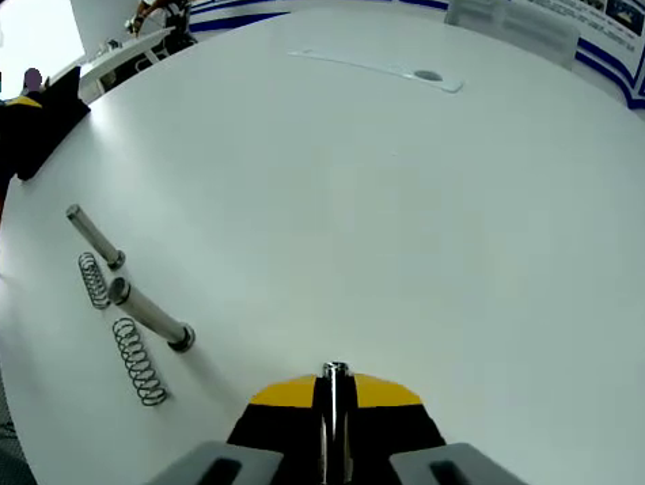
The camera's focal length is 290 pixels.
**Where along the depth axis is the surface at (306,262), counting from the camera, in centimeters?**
Approximately 16 cm.

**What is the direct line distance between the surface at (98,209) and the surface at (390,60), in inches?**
Around 17 in, point to point.

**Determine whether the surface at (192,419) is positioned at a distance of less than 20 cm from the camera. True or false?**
true

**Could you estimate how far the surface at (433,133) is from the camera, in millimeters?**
Around 230 mm.

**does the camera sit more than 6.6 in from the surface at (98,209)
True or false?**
true

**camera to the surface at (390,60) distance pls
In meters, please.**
The surface at (390,60) sits about 0.36 m away.

